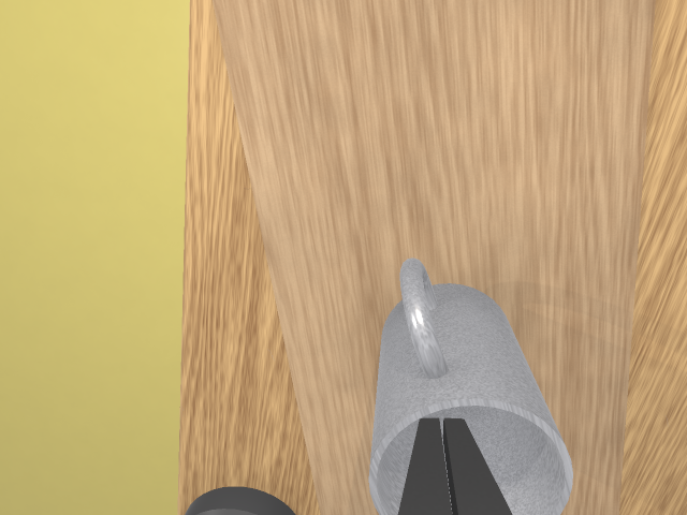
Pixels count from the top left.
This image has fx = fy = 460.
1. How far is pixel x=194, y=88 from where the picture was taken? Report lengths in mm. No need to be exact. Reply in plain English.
The camera sees pixel x=194, y=88 at a depth of 248 millimetres.
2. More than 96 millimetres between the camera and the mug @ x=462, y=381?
Yes
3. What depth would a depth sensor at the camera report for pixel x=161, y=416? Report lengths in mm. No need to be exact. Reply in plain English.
The depth of pixel x=161, y=416 is 1288 millimetres.
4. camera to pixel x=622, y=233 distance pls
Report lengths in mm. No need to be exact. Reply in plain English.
Pixel x=622, y=233 lies at roughly 243 millimetres from the camera.
